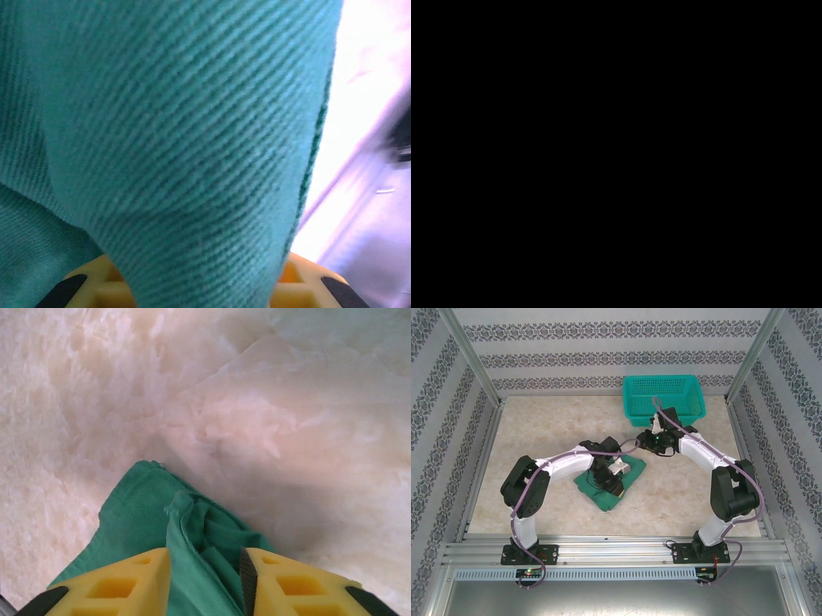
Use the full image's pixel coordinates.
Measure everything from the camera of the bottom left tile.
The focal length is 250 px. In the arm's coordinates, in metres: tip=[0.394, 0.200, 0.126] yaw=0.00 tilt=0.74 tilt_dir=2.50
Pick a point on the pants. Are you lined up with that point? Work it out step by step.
Pants: at (139, 520)
Going straight down, the gripper lands at: (298, 507)
Error right in the image ≈ -0.147 m
Error up in the image ≈ -0.026 m
Image right, in the arm's axes = (cos(yaw), sin(yaw)) = (cos(0.00), sin(0.00)) = (1.000, 0.000)
Image up, in the arm's axes = (-sin(yaw), cos(yaw)) = (0.000, 1.000)
Move = error right × image right + error up × image up = -0.147 × (1.000, 0.000) + (-0.026) × (0.000, 1.000) = (-0.147, -0.026) m
Goal = tip + move = (0.394, 0.200) + (-0.147, -0.026) = (0.247, 0.174) m
Length of the move = √((-0.147)² + (-0.026)²) = 0.149 m
Lined up (within 0.02 m)? 0.149 ≥ 0.02, so no
